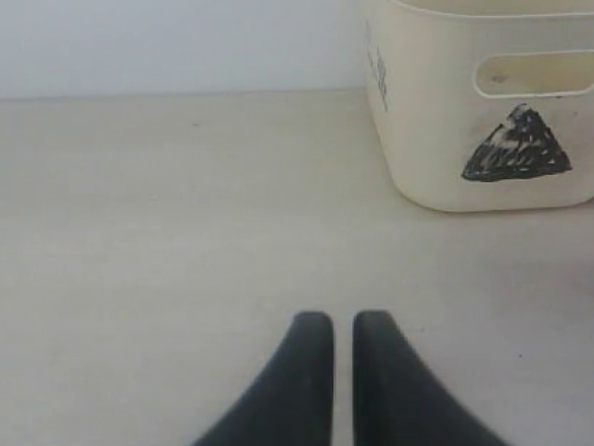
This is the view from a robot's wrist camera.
Input: What is the true 3D distance from pixel (53, 222) to pixel (152, 198)?
Output: About 0.068m apart.
Input: Need depth of pixel (156, 416) from the camera.
Output: Roughly 0.363m.
Input: Using depth, how far is pixel (197, 235) from pixel (469, 18)?
Output: 0.227m or so.
Input: What is the depth value of pixel (61, 31)?
Output: Close to 0.657m.
Input: Estimate the camera's range to pixel (53, 222).
Output: I'd estimate 0.514m.
Input: How far is pixel (197, 235) from where the picture was taken?
Output: Its depth is about 0.492m.
Input: From pixel (156, 416), how far is pixel (29, 235)?
Output: Somewhere around 0.198m.
